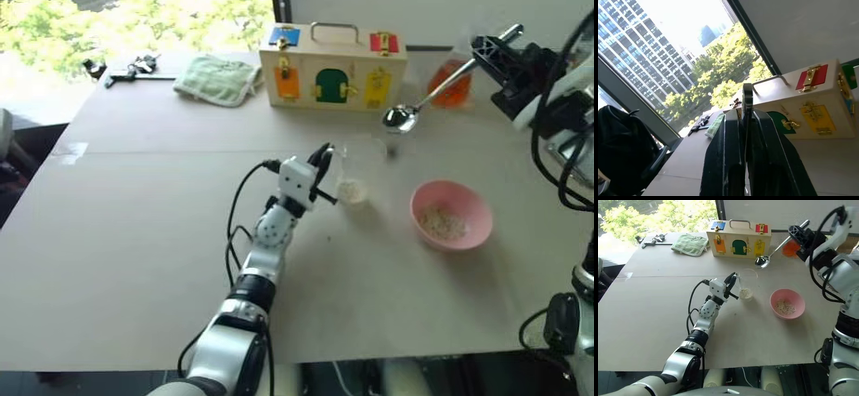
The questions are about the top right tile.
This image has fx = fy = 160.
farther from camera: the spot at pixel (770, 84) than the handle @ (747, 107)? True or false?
true
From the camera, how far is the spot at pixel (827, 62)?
34.3cm.
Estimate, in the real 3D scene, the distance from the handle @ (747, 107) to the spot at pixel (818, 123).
Best guess: 30.4cm.
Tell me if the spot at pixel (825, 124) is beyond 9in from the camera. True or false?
true
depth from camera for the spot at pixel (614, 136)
Roughly 90.4cm.
